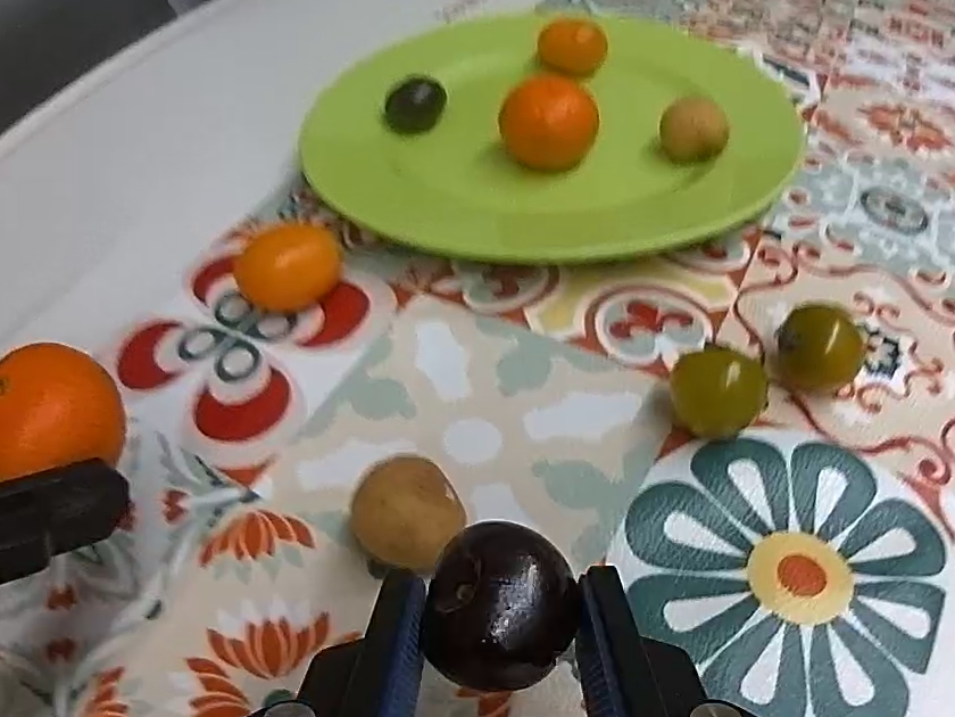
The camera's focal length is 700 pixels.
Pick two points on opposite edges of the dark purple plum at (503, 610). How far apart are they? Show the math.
True size ≈ 2.9 cm
Opposite edges: (489, 692), (518, 523)
Size in pixels = √((518 - 489)² + (692 - 523)²) = 171 px
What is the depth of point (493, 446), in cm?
20.2
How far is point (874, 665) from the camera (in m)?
0.151
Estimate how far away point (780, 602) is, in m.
0.164
